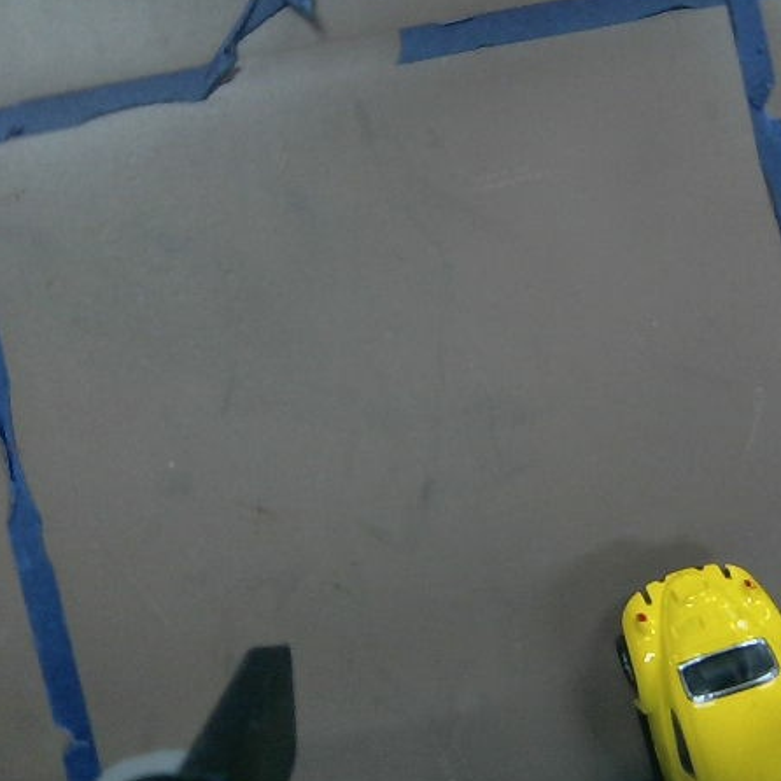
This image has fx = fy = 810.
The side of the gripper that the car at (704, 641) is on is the right.
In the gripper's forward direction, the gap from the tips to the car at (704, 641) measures sixty-one millimetres.
